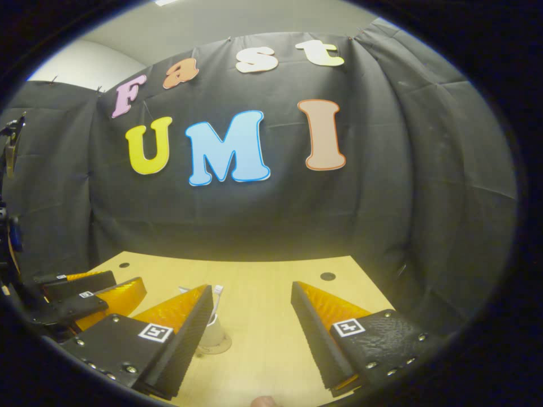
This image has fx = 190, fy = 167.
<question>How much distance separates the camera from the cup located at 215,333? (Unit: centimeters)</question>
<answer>Roughly 27.1 cm.</answer>
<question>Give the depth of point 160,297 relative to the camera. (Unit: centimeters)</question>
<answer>I'd say 44.3 cm.</answer>
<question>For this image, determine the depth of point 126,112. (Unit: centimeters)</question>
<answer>Estimated at 68.6 cm.</answer>
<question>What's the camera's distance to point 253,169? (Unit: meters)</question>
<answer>Around 0.658 m.</answer>
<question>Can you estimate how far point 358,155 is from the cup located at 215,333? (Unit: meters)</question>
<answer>The distance is about 0.739 m.</answer>
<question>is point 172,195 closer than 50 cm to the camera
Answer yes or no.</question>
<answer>No</answer>
